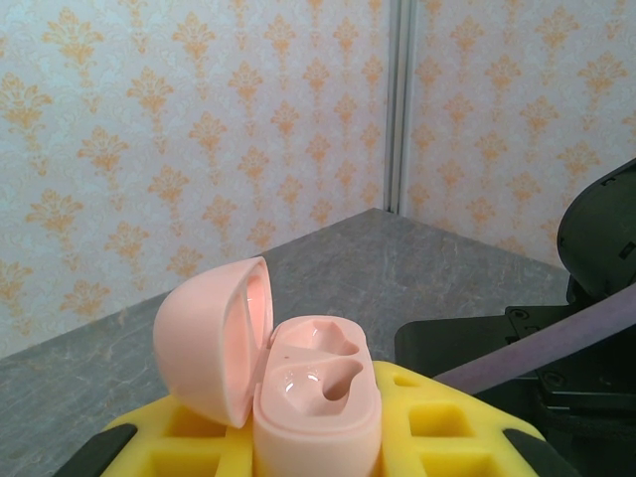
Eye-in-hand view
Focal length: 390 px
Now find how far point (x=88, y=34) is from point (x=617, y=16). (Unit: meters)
0.67 meters

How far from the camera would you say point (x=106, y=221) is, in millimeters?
508 millimeters

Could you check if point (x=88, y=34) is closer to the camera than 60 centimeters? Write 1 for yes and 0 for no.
1

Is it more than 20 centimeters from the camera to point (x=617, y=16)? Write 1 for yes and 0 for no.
1

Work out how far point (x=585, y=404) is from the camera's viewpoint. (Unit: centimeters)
13 centimeters

